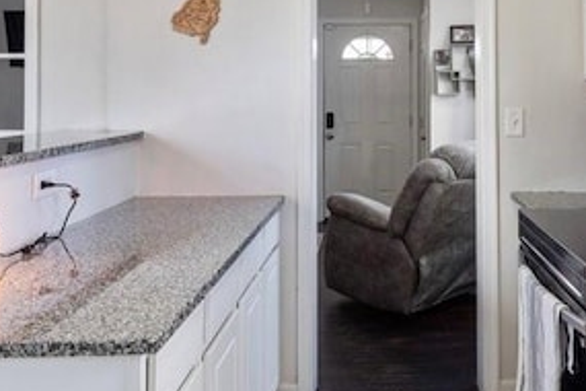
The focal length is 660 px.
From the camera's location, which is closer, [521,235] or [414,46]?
[521,235]

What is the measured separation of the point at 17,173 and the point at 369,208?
218 centimetres

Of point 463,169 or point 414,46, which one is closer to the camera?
point 463,169

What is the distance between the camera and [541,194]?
2.67 meters

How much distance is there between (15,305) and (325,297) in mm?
2961

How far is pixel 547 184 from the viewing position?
271 cm

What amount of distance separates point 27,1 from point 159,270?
72.9 inches

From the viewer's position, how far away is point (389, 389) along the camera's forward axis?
298 cm

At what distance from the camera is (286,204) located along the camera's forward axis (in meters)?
2.87

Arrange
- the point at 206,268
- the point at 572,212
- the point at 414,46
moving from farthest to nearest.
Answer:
the point at 414,46, the point at 572,212, the point at 206,268

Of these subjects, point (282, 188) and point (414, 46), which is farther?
point (414, 46)

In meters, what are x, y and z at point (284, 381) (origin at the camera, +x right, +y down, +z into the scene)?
(-0.02, 0.78, 2.93)

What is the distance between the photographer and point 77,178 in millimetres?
2409

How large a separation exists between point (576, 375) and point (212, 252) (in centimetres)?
104

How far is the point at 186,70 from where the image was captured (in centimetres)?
288

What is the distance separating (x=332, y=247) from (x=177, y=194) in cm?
133

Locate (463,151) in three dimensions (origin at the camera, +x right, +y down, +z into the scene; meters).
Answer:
(1.00, -0.26, 3.72)

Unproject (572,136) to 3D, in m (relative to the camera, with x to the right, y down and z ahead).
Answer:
(1.20, -0.25, 2.68)

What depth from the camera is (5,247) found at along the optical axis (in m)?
1.95

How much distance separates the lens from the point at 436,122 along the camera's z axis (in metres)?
5.43

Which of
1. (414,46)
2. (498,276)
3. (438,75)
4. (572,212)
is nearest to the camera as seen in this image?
(572,212)

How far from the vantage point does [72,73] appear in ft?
9.96

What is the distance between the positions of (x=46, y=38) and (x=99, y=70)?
283 millimetres
